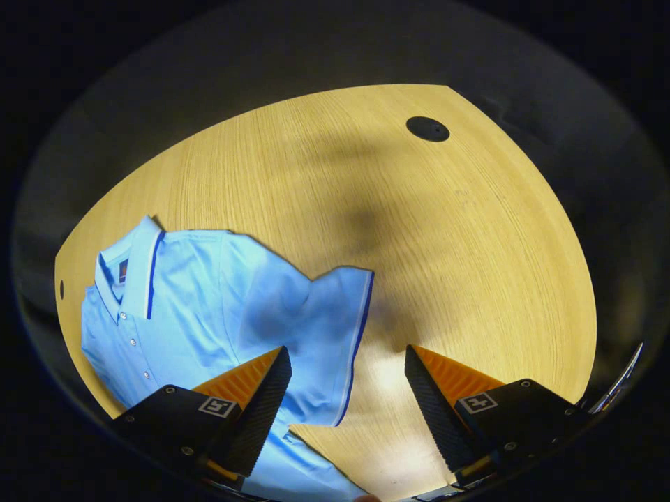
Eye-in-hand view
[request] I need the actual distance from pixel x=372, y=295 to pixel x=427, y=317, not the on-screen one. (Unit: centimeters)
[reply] 5.0 centimeters
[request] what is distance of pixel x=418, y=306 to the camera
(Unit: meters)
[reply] 0.163 meters
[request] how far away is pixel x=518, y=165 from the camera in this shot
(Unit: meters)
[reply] 0.201 meters
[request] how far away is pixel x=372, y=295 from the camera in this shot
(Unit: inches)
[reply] 6.7 inches
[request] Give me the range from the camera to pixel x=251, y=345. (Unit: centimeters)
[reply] 16.1 centimeters
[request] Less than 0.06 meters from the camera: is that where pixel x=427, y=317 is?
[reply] no
